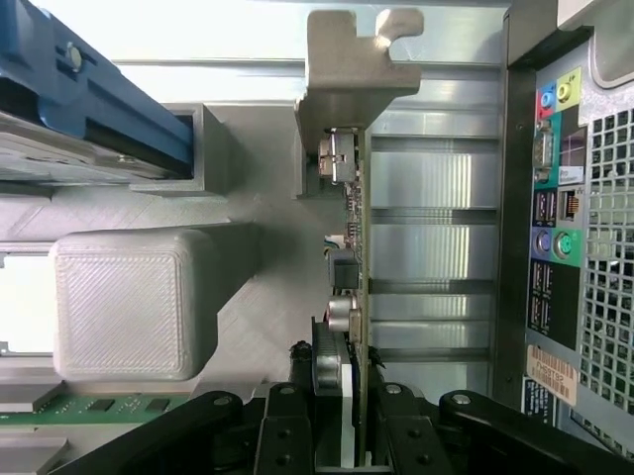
**Question:** Depth to the gpu @ x=364, y=247, please. Report lengths in inches.
**Answer:** 4.6 inches.

**Question:** how far is it the gpu @ x=364, y=247 to pixel x=475, y=85
Report lengths in inches.
**Answer:** 5.8 inches.

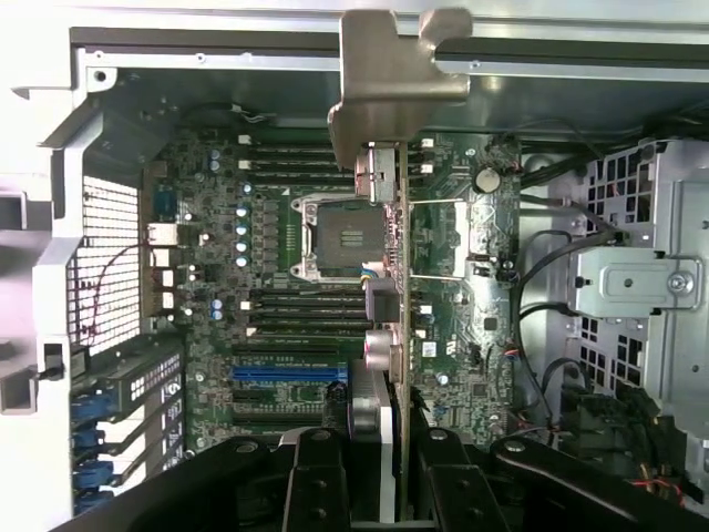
**Question:** Depth to the CPU socket @ x=337, y=238, please. Report lengths in inches.
**Answer:** 14.5 inches.

**Question:** how far is it the CPU socket @ x=337, y=238 to the drive cage @ x=638, y=284
Report lengths in inches.
**Answer:** 8.8 inches.

